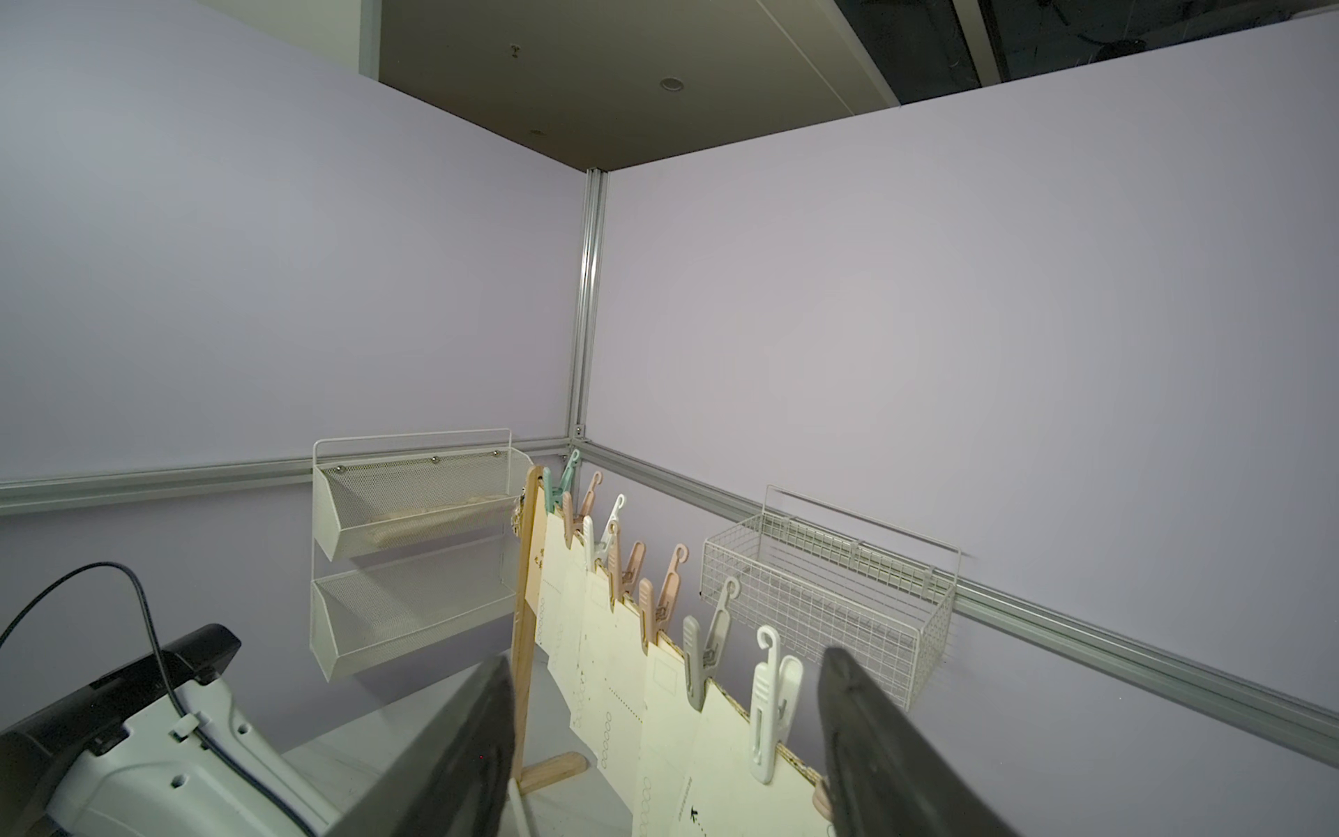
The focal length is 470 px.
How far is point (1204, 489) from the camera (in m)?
0.441
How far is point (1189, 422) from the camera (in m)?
0.446
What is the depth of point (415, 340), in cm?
78.6
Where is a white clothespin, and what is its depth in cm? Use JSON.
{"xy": [778, 675], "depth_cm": 24.2}
